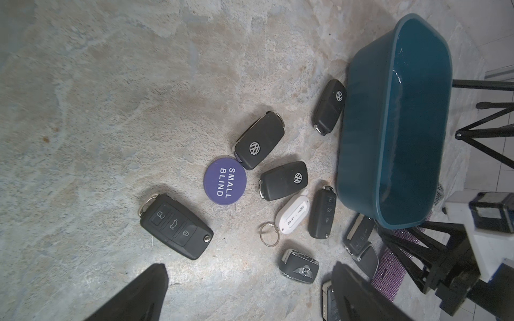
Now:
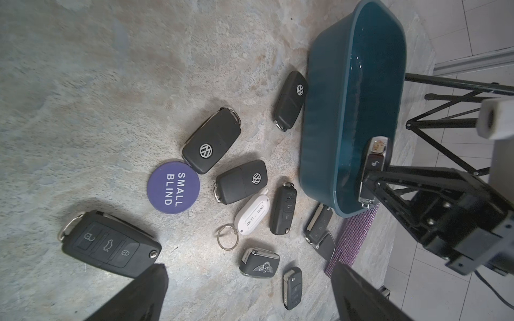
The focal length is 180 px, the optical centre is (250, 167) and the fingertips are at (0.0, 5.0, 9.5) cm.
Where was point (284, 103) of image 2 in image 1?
[324, 108]
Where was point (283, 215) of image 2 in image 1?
[323, 218]
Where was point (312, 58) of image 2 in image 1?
[351, 69]
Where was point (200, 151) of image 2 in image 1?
[250, 148]
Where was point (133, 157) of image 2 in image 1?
[195, 152]
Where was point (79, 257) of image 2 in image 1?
[151, 231]
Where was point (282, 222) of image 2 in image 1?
[321, 225]
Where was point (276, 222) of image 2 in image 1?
[316, 225]
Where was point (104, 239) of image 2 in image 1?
[171, 218]
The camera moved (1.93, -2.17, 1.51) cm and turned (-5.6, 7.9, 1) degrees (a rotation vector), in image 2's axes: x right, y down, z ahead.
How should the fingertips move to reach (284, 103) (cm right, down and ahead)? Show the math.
Same point in image 1: (324, 108)
Lens distortion: small
Corrected for the turn = (324, 108) rotated by (5.6, -7.9, -1) degrees = (297, 90)
Disparity in x = 297 - 284 = 13 px
Pixels from centre = 297 - 250 = 47 px
Depth = (focal length × move right - pixels from centre × move ahead) / disparity = (180 × 1.93 - 47 × 1.51) / 13 = (347.4 - 70.97) / 13 = 276.43 / 13 = 21.3 cm
Right of the camera ≈ 4.0 cm
Down from the camera ≈ -7.1 cm
From the fingertips = (right, down, depth) - fingertips = (4.0, -7.1, 21.3) - (0.0, 5.0, 9.5) = (4.0, -12.1, 11.8) cm
Would closing now pinch that exact spot? no
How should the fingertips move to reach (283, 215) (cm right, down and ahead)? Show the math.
Same point in image 1: (323, 218)
Lens distortion: small
Corrected for the turn = (323, 218) rotated by (5.6, -7.9, -1) degrees = (295, 197)
Disparity in y = 197 - 215 = -18 px
Pixels from centre = 197 - 167 = 30 px
Depth = (focal length × move down - pixels from centre × move ahead) / disparity = (180 × (-2.17) - 30 × 1.51) / (-18) = (-390.6 - 45.3) / (-18) = -435.9 / (-18) = 24.2 cm
Right of the camera ≈ 4.4 cm
Down from the camera ≈ 6.0 cm
From the fingertips = (right, down, depth) - fingertips = (4.4, 6.0, 24.2) - (0.0, 5.0, 9.5) = (4.4, 1.0, 14.7) cm
Would closing now pinch that exact spot? no
